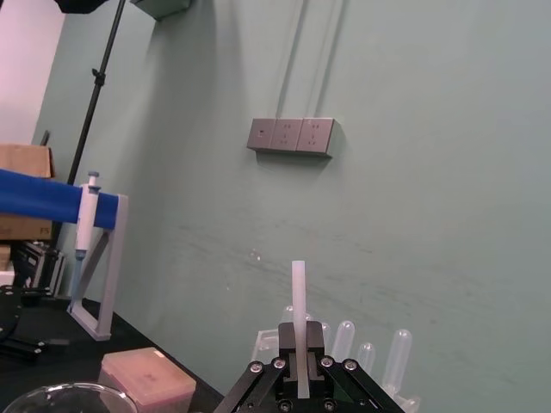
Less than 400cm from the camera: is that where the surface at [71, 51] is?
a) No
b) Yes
b)

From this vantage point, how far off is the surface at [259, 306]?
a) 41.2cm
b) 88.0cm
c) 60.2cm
b)

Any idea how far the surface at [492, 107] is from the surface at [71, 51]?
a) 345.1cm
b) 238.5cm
b)

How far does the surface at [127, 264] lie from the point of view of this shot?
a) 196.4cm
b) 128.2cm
b)

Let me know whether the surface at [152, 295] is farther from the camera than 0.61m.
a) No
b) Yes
b)

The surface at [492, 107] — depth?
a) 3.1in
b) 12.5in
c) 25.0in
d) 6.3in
c)

